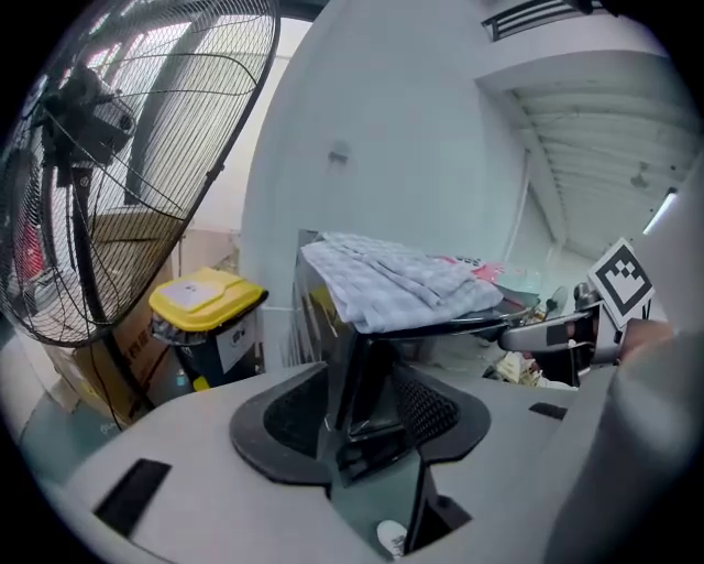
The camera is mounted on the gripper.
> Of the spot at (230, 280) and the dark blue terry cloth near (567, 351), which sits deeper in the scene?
This photo doesn't show any dark blue terry cloth.
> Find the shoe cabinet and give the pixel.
No shoe cabinet in view, so I can't say.
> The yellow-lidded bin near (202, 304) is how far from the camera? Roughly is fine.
44 cm
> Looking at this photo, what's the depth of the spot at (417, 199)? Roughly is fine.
90 cm
